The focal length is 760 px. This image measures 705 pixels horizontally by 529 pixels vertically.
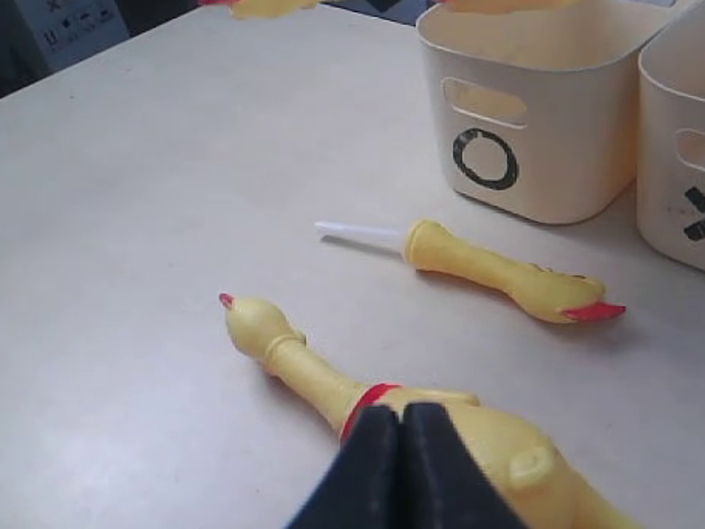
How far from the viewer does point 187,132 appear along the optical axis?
2.721 ft

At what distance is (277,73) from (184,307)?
0.40 metres

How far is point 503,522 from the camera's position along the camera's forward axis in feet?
0.27

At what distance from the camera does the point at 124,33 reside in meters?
1.88

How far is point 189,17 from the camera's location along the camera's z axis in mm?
1091

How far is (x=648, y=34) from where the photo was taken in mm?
691

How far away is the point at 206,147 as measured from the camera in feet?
2.62

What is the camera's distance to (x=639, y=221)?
0.57 meters

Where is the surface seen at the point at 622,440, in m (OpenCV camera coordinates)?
(0.160, 0.104, 0.447)

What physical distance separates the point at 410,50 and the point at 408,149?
220 mm

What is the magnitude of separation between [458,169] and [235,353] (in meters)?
0.24

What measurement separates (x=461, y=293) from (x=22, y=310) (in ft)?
1.16

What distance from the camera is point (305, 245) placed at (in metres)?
0.64

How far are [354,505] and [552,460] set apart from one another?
11.90 inches

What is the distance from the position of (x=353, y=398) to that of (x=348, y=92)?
47.7cm

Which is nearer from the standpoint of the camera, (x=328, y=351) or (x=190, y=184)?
(x=328, y=351)

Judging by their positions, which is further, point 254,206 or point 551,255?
point 254,206

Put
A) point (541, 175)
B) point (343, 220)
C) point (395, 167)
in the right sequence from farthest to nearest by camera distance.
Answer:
point (395, 167) → point (343, 220) → point (541, 175)

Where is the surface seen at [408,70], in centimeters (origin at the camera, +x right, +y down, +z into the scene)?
(6.4, -22.1, 86.3)

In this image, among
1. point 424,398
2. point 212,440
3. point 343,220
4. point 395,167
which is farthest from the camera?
point 395,167

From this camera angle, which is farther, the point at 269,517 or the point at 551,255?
the point at 551,255

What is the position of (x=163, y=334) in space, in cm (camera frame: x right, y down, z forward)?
(-14.2, 5.3, 58.6)

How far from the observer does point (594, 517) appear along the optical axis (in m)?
0.39
